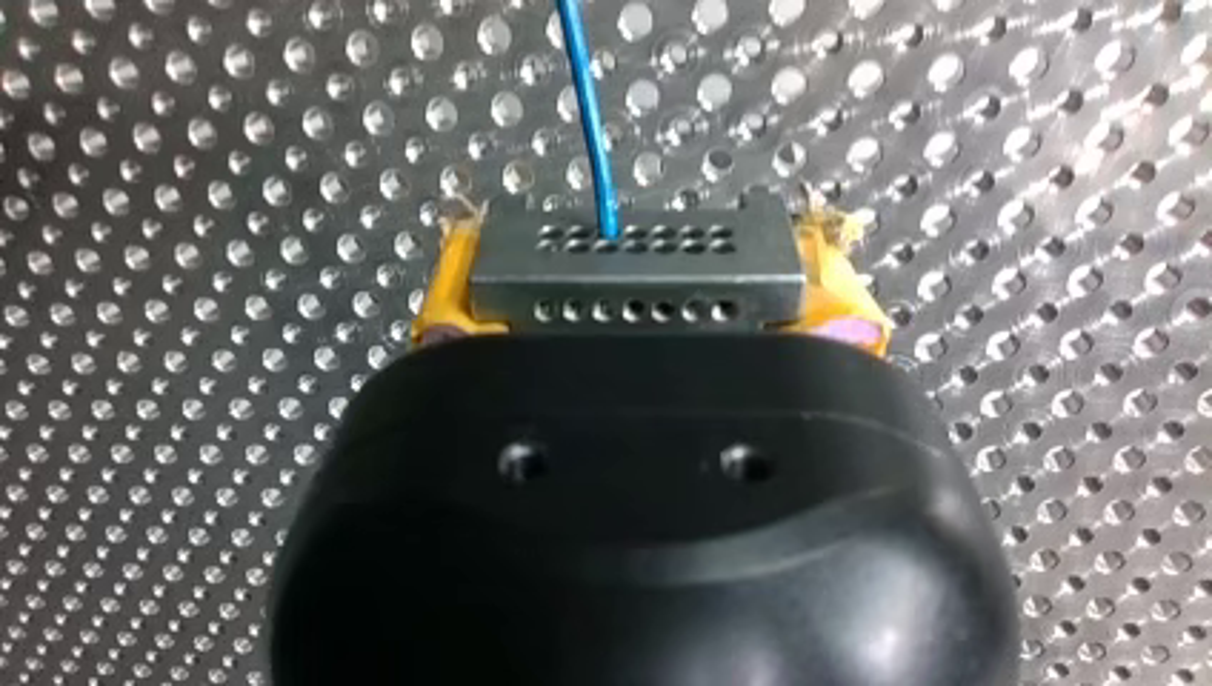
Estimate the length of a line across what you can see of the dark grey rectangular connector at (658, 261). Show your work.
Actual size ≈ 4.6 cm
Opposite edges: (475, 261), (798, 261)
Size in pixels = 798 − 475 = 323 px
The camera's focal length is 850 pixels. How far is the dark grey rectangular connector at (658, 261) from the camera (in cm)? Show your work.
Depth = focal length × actual size ÷ size in pixels = 850 × 4.6 ÷ 323 = 12.1 cm
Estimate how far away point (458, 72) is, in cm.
24.8
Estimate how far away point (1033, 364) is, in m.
0.26
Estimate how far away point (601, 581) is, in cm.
6.9
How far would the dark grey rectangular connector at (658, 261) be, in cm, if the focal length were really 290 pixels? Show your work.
Depth = focal length × actual size ÷ size in pixels = 290 × 4.6 ÷ 323 = 4.1 cm
